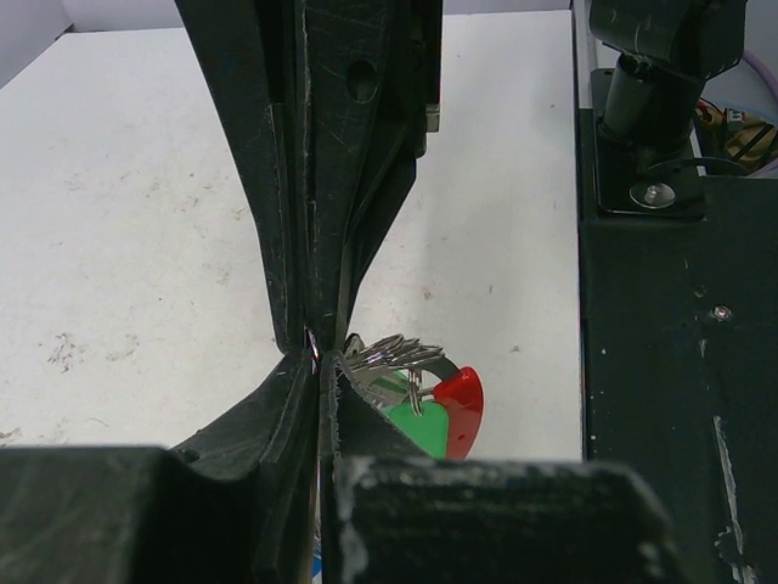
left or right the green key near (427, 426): right
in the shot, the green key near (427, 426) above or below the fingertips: below
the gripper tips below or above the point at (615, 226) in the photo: below
